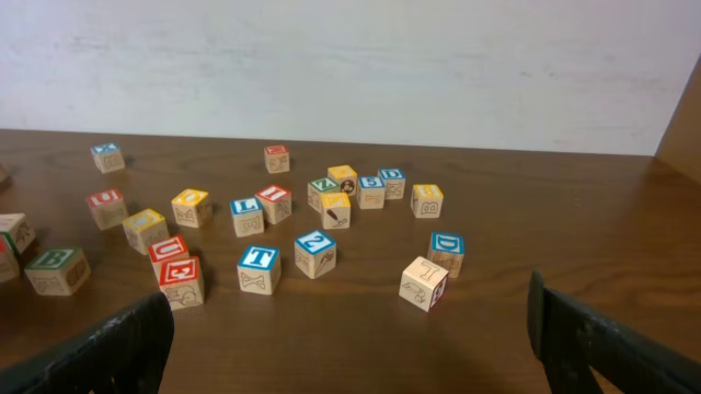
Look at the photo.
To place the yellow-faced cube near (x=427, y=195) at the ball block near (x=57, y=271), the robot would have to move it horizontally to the left in the image.
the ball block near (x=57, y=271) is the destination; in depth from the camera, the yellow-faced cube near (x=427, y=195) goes closer
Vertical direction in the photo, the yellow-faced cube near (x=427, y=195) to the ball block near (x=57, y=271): down.
